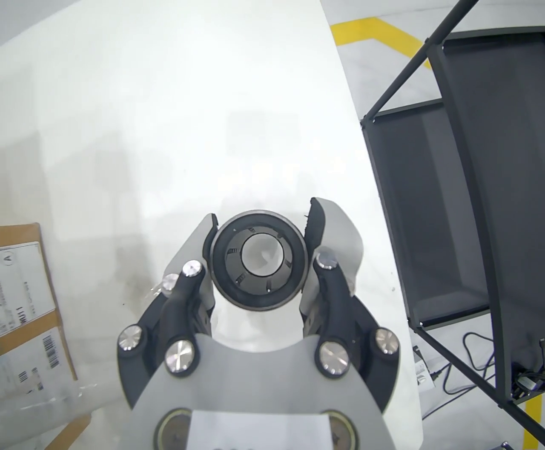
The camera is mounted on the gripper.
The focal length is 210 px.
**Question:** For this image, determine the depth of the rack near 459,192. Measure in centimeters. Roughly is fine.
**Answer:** 74 cm

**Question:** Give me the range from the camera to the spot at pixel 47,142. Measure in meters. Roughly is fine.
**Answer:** 0.20 m

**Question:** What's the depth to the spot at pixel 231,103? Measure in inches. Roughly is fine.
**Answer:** 7 in

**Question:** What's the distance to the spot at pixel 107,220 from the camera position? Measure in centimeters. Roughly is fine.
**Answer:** 20 cm

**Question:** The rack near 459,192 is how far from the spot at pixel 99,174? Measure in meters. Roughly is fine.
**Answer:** 1.07 m

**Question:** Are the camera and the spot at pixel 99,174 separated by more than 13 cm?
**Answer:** yes

